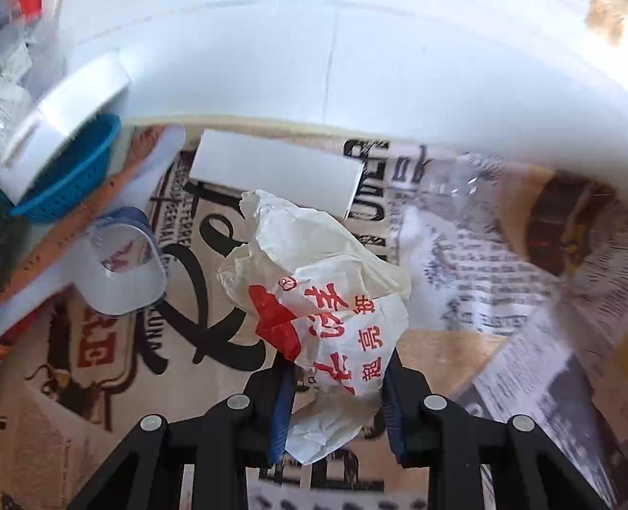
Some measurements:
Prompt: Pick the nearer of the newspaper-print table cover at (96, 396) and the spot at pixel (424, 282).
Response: newspaper-print table cover at (96, 396)

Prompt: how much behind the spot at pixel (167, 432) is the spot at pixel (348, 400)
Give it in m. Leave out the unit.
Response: 0.026

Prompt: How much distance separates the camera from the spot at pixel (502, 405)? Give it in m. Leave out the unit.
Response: 0.148

